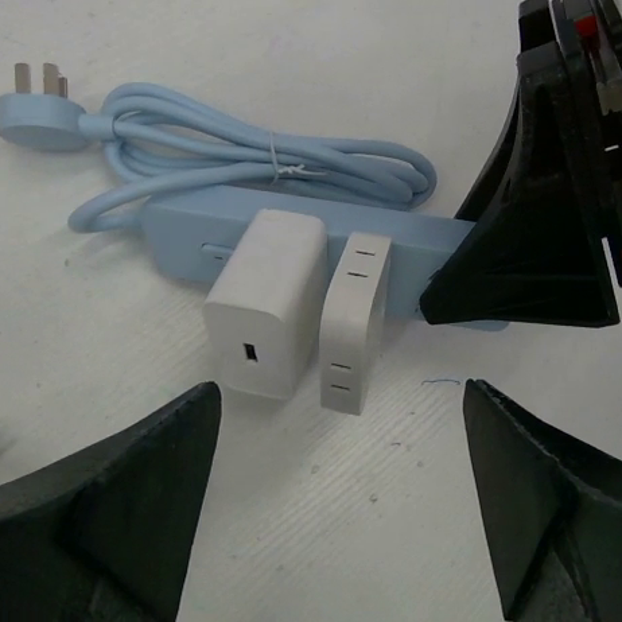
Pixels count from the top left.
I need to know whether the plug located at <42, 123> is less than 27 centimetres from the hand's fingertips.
yes
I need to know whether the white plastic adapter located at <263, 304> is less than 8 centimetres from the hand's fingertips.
yes
